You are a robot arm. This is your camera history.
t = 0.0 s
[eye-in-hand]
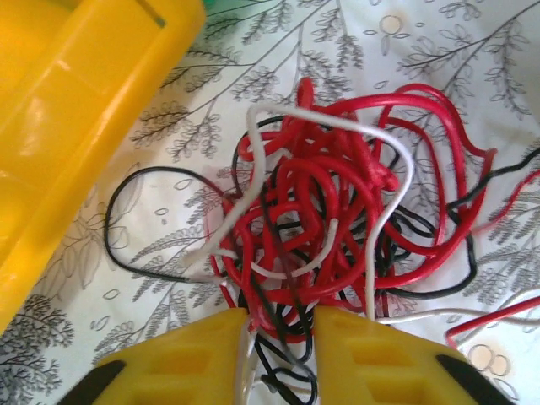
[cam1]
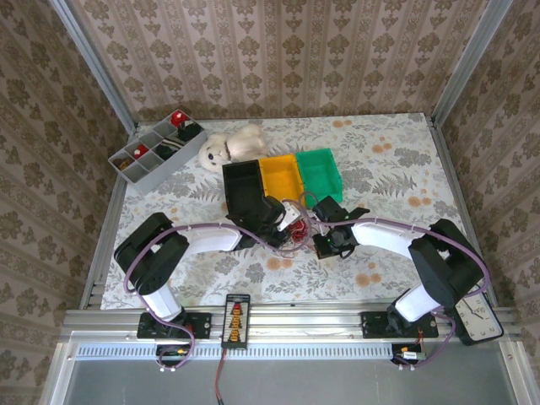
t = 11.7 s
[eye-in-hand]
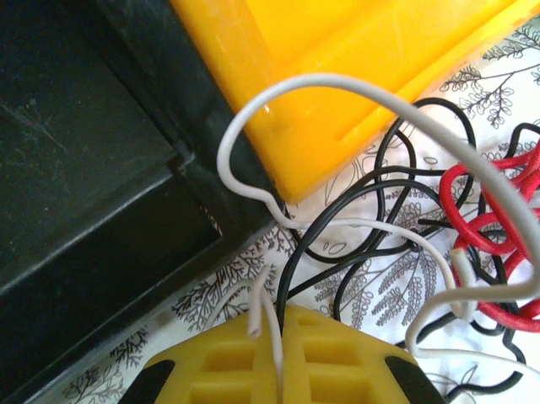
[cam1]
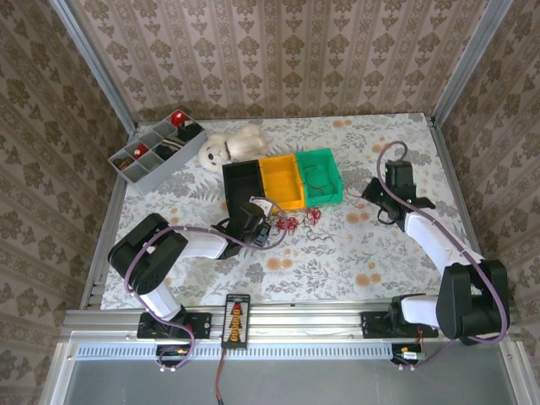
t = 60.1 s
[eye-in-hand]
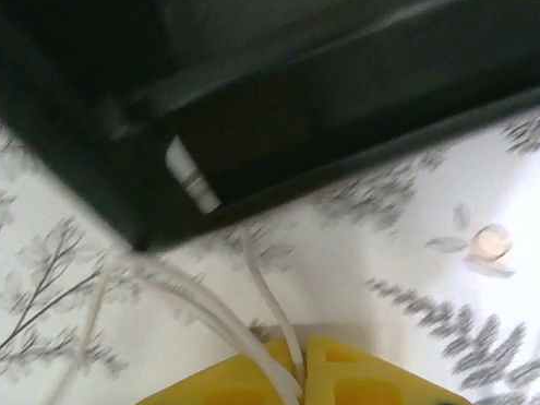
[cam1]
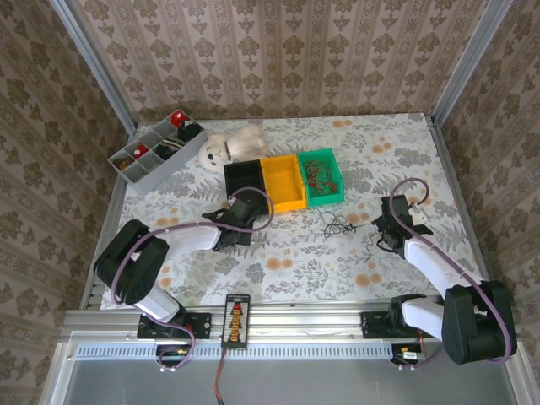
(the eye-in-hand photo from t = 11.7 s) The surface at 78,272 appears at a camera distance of 0.06 m.
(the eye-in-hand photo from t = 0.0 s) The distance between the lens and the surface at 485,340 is 0.11 m.
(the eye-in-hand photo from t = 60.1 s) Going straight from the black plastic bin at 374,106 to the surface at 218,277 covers 0.06 m.
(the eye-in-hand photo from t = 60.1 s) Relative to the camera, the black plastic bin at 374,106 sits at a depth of 0.06 m.
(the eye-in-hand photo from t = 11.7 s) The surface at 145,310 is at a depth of 0.07 m.
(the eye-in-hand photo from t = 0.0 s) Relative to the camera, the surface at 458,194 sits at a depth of 0.12 m.
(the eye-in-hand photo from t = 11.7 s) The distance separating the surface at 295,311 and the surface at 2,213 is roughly 0.10 m.
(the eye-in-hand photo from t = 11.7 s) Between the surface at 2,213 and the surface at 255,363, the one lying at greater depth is the surface at 2,213.
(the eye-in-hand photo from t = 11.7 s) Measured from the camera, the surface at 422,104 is 0.11 m away.
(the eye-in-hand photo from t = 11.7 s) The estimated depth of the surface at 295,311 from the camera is 0.09 m.
